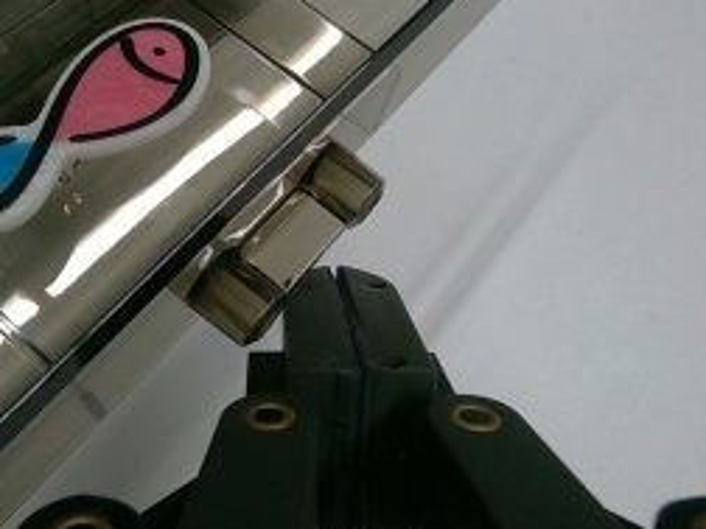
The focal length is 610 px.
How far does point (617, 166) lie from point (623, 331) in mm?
62

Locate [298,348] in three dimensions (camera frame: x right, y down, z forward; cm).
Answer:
(-0.8, 1.2, 8.5)

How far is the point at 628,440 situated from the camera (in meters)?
0.176

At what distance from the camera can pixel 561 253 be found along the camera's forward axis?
20.0 centimetres

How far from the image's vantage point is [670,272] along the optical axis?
0.205 metres

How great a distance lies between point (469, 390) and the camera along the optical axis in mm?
174

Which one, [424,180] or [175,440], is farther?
[424,180]

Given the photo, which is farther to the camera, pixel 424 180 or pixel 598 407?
pixel 424 180

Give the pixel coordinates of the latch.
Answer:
[284,242]

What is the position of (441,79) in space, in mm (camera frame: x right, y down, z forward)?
(31, -66, 224)

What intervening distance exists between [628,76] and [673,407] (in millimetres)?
125

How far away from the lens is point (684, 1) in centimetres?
26.7

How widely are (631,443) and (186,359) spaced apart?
0.125 metres

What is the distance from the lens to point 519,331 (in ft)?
0.606

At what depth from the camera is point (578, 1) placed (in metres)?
0.256

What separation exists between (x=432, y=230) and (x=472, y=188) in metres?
0.022

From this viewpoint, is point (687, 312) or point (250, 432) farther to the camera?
point (687, 312)

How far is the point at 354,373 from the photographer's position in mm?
80
